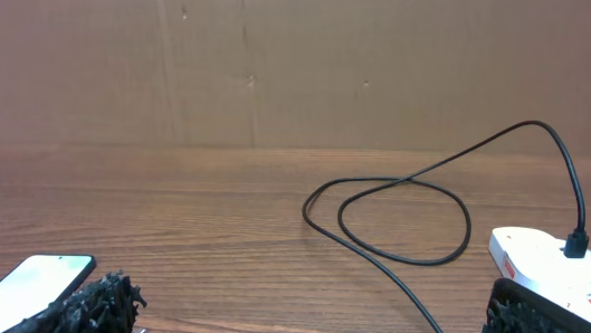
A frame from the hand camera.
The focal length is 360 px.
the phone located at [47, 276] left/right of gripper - left
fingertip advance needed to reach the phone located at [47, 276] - 19.8 cm
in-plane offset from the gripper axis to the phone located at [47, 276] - 26.1 cm left; 17.5 cm down
